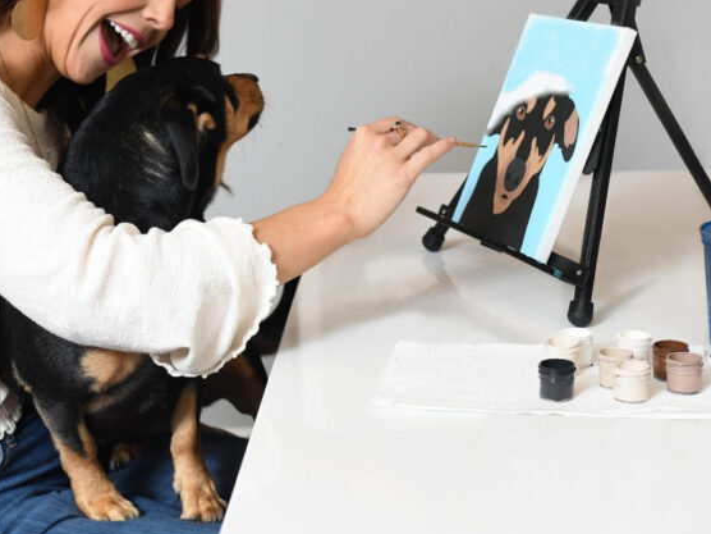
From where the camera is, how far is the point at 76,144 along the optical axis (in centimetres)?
115

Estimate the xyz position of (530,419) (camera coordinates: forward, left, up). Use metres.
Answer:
(0.93, -0.15, -0.13)

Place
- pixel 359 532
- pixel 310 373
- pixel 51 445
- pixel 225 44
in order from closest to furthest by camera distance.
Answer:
pixel 359 532
pixel 310 373
pixel 51 445
pixel 225 44

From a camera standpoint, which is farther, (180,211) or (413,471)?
(180,211)

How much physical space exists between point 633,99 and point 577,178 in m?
1.37

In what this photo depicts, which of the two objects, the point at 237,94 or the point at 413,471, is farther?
the point at 237,94

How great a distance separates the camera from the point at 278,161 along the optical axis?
8.36 feet

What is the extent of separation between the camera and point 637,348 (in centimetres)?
105

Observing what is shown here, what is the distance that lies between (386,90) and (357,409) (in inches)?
64.5

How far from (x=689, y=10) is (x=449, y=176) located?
870 millimetres

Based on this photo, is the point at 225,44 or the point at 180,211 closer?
the point at 180,211

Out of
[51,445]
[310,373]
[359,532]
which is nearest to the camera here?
[359,532]

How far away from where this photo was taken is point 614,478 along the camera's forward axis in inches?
32.2

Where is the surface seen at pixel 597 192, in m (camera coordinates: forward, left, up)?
(1.26, -0.28, 0.09)

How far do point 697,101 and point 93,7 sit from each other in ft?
5.55

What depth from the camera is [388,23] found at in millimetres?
2455

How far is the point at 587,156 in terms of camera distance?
48.7 inches

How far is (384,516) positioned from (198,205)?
0.57 metres

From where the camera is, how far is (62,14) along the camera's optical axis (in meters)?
1.22

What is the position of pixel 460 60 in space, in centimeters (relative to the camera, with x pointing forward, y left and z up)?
(248, -24, 48)

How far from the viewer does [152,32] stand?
126 cm

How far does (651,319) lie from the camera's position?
1.20m

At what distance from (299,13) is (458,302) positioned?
1348 millimetres
